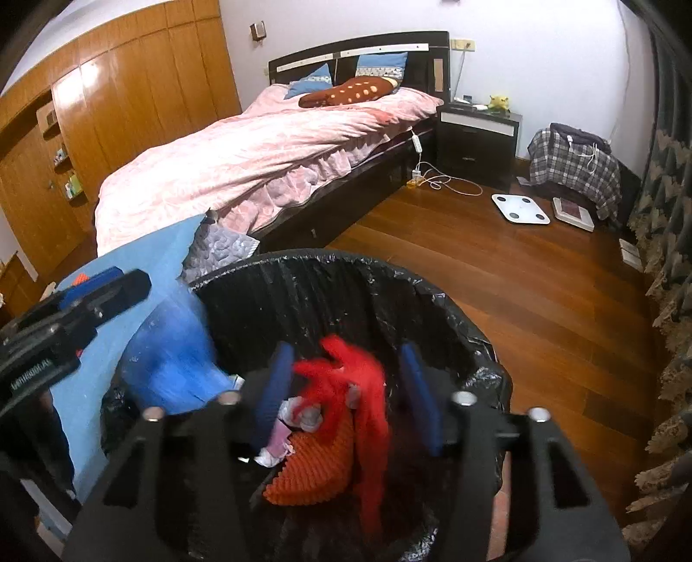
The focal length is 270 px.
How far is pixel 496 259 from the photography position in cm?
96.2

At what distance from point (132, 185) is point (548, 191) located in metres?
2.071

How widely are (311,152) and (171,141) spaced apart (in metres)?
2.721

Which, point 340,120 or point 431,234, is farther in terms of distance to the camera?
point 431,234

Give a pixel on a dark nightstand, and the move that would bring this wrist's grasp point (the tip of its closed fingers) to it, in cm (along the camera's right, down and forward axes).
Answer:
[475,134], offset (73.9, -89.6, 109.6)

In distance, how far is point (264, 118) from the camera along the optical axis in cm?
127.2

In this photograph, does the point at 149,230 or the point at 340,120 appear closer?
the point at 149,230

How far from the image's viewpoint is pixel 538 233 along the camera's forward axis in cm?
104.0

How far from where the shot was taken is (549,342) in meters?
0.666

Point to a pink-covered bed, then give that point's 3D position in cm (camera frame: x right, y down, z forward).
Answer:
[259,151], at (-29.4, -44.4, 77.9)

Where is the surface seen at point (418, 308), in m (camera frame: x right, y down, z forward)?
(0.068, 0.024, 0.247)

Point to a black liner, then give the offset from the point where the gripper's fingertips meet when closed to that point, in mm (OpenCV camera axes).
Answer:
[346,262], offset (-2, -60, 157)

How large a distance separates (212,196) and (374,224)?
2.478 feet

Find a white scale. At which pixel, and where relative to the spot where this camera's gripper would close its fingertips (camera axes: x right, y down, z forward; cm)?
[519,208], offset (94.1, -44.9, 105.8)

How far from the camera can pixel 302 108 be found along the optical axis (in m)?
1.378

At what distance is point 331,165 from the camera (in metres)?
0.998

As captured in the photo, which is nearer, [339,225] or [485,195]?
[339,225]

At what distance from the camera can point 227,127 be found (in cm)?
137.3

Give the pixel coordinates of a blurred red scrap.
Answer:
(363, 389)

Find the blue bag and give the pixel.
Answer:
(177, 359)

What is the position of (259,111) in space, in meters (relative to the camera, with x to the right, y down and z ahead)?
(-0.731, -1.438, 1.788)

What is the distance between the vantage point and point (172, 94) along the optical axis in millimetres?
1988

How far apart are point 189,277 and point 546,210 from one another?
165.8 cm
